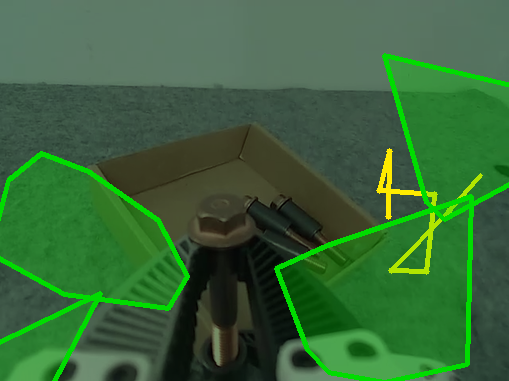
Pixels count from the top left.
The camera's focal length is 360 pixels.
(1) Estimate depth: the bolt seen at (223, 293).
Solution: approximately 0.122 m
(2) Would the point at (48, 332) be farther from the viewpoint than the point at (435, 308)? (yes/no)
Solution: no
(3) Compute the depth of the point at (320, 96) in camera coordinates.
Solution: approximately 0.573 m
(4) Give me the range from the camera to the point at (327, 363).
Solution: approximately 0.070 m
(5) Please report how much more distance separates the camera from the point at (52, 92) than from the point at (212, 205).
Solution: approximately 0.288 m
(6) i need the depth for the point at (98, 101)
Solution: approximately 0.409 m
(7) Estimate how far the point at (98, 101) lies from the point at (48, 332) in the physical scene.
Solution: approximately 0.284 m
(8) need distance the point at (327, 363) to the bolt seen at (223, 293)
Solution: approximately 0.057 m
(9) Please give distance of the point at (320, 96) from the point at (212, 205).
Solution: approximately 0.500 m
